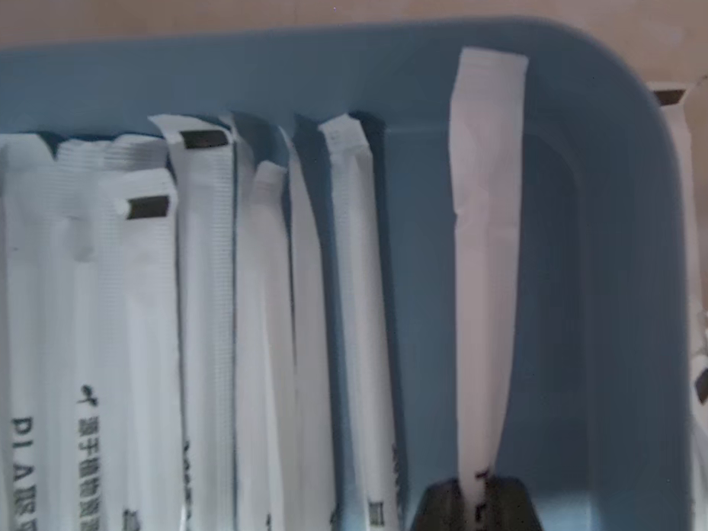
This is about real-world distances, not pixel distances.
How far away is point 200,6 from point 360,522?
0.13 metres

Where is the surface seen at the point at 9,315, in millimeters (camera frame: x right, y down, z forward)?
(-81, 11, 148)

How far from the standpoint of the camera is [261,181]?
12.9 cm

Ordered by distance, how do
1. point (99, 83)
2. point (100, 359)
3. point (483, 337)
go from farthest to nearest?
1. point (100, 359)
2. point (99, 83)
3. point (483, 337)

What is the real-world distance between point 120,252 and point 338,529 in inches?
3.20

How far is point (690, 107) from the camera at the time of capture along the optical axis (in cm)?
10.7

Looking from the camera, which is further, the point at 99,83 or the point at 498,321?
the point at 99,83

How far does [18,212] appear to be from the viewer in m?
0.14

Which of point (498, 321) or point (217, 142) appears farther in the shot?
point (217, 142)

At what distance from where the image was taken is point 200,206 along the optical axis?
0.13 m

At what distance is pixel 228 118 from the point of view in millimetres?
129

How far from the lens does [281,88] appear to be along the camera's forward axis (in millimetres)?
115

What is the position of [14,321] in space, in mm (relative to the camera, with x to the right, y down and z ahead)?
(-80, 12, 147)

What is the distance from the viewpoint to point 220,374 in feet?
0.44

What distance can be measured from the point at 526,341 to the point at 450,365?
0.063 ft

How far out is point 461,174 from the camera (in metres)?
0.10

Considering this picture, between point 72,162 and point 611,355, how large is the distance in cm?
13.6

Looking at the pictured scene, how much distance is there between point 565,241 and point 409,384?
0.05 metres

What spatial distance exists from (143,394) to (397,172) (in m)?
0.08

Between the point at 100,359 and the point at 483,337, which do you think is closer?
the point at 483,337

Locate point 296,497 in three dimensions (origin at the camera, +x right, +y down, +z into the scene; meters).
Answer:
(-0.012, 0.051, 0.130)

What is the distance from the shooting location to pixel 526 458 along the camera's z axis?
0.12 m

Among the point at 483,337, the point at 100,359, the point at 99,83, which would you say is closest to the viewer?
the point at 483,337
